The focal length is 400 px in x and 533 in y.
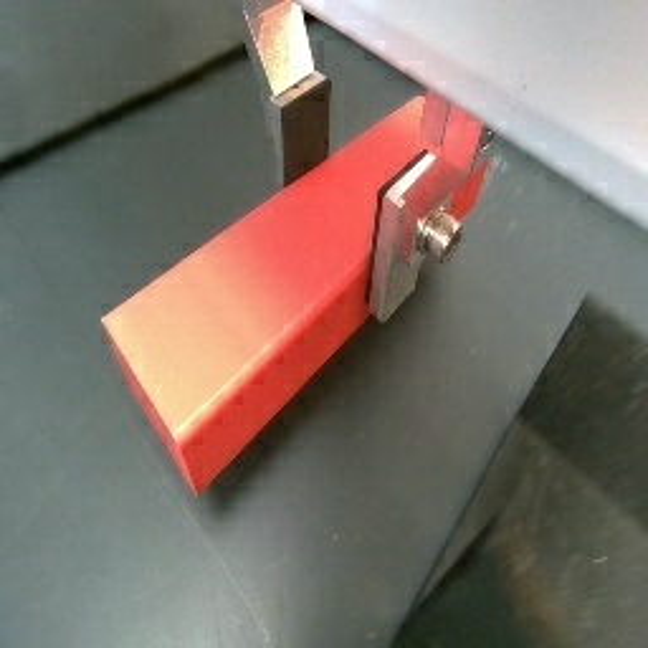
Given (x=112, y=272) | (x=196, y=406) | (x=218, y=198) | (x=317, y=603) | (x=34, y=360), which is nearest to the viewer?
(x=196, y=406)

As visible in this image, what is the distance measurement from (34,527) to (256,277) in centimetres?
9.5

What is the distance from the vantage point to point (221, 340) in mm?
111

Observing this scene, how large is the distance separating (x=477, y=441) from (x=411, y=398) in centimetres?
2.7

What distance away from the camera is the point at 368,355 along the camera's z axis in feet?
0.545

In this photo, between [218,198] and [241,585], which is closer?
[241,585]

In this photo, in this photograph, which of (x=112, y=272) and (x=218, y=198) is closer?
(x=112, y=272)

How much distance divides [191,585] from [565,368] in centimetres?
13.7

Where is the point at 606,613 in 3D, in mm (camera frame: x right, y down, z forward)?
(86, 64, 116)

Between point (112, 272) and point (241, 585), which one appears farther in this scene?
point (112, 272)

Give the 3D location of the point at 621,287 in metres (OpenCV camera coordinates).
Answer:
(0.150, -0.015, 0.193)

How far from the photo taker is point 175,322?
0.113 meters

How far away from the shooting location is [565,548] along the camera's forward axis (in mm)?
125

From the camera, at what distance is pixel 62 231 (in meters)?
0.194

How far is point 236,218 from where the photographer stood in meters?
0.204

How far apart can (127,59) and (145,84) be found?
0.54 inches

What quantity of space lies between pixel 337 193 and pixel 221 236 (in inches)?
1.75

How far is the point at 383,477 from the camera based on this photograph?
0.141 metres

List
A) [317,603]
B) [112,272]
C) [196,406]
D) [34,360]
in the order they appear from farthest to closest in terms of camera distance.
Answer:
[112,272] → [34,360] → [317,603] → [196,406]

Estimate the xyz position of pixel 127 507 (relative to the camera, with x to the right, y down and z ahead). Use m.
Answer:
(-0.063, 0.046, 0.132)

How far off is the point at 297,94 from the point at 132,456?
0.364 ft

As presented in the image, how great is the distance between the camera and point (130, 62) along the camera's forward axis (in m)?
0.241

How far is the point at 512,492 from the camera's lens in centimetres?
13.3
